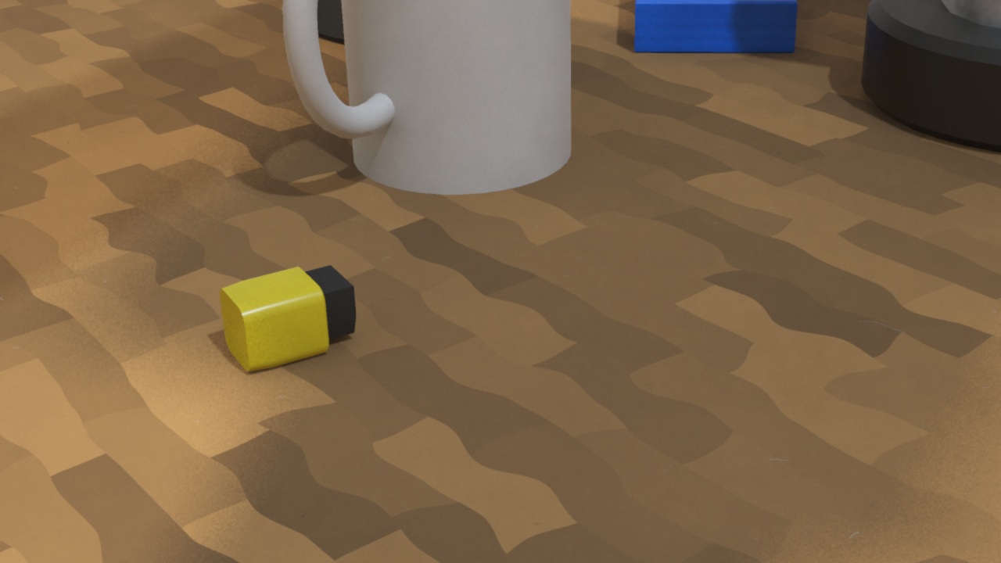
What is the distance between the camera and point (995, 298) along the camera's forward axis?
39.0 centimetres

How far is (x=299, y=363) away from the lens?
0.369 m

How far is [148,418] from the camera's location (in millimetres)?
347

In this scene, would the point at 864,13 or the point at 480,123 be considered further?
the point at 864,13

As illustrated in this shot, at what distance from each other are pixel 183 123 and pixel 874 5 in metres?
0.255

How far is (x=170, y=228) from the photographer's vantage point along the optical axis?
446 mm

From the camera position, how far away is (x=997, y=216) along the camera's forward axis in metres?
0.438

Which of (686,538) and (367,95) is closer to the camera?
(686,538)

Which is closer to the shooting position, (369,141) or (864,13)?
(369,141)

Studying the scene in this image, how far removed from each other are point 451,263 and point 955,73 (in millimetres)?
186

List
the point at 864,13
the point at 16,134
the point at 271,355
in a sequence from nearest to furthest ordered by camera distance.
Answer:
the point at 271,355 < the point at 16,134 < the point at 864,13

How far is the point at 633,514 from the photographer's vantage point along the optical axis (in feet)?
1.008

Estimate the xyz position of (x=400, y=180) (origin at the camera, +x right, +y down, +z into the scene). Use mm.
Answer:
(-32, -33, 467)

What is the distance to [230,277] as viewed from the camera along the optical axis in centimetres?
41.4

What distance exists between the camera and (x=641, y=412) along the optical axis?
34.3cm

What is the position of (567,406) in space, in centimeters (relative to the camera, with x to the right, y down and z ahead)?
(1.6, 3.0, 34.7)

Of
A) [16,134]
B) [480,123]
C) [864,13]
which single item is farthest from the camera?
[864,13]

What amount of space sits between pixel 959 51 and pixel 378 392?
0.241 metres

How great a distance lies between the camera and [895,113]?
0.505m

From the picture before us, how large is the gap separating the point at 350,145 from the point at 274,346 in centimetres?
15.7

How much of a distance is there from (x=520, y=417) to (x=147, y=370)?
9.8 cm

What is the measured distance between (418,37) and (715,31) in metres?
0.180

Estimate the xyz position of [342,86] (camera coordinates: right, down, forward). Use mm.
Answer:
(-61, -76, 562)
